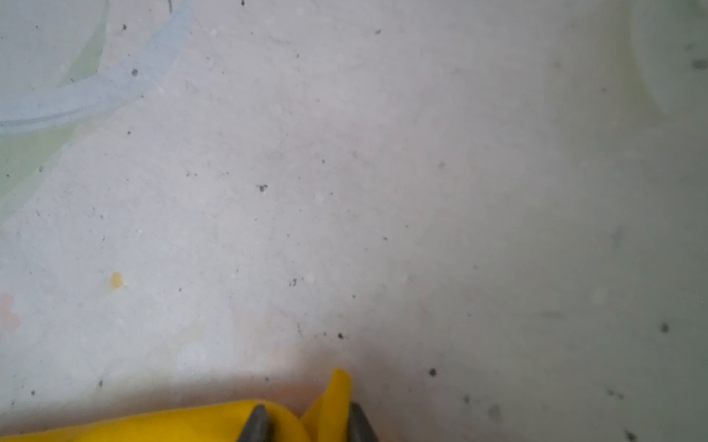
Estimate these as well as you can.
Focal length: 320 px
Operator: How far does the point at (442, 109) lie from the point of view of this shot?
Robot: 10.8 centimeters
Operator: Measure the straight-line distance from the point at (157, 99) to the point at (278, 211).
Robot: 6.6 centimeters
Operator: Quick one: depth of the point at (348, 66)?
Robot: 11.2 centimeters
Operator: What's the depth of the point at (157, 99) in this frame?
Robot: 11.7 centimeters
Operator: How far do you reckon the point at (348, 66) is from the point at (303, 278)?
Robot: 7.0 centimeters
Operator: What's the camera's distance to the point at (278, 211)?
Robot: 10.9 centimeters
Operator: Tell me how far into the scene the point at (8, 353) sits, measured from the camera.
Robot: 11.3 centimeters
